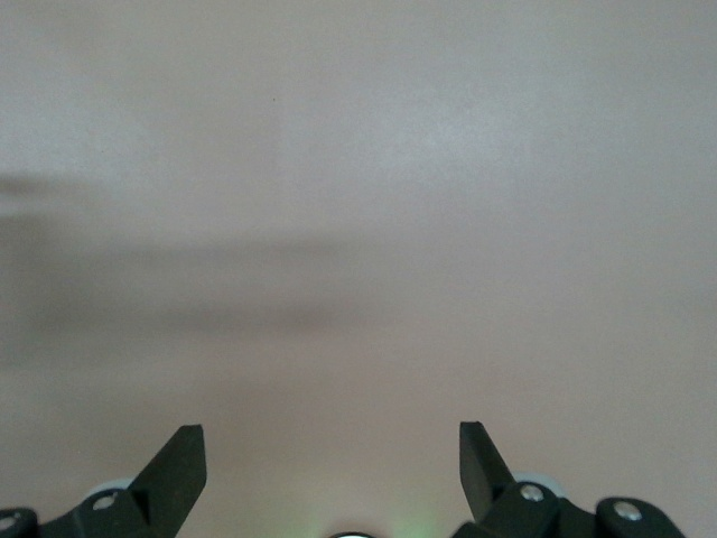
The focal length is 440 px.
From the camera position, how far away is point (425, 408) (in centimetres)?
66.3

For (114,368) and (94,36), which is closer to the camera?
(94,36)

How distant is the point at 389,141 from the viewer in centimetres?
57.9

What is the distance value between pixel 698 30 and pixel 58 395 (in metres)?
1.032

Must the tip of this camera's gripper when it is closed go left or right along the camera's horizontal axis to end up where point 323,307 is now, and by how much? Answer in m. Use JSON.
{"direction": "left", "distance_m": 0.045}

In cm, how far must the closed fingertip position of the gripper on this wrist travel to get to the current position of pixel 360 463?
57.8

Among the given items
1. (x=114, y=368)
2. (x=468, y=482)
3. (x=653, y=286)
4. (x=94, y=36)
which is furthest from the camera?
(x=114, y=368)

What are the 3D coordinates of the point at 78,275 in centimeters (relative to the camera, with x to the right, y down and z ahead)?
(-41.7, 0.6, 63.4)

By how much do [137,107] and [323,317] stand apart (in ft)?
1.261

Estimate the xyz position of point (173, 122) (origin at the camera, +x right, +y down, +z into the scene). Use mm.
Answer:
(-255, -200, 582)

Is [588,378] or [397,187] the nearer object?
[397,187]

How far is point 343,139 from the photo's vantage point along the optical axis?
580 mm

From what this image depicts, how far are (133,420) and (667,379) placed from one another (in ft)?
2.690

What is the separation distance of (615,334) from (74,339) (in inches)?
31.79

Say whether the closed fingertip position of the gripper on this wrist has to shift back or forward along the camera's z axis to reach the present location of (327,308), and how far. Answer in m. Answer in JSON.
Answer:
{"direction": "forward", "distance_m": 0.470}

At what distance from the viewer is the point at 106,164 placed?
597 mm

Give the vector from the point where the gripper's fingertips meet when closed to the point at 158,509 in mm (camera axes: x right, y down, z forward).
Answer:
(-44, 4, -48)

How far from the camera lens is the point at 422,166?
584 millimetres

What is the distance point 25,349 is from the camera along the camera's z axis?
25.98 inches

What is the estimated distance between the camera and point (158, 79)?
1.872ft

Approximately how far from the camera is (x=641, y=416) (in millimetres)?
653

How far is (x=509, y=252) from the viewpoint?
23.89 inches

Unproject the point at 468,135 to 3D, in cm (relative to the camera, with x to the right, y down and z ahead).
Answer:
(14.3, -18.0, 57.4)

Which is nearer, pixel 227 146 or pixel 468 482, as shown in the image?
pixel 468 482

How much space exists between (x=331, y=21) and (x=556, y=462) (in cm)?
71.8

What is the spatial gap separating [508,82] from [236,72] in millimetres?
354

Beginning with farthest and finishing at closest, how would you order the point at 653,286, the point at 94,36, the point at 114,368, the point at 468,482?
the point at 114,368 > the point at 653,286 > the point at 94,36 > the point at 468,482
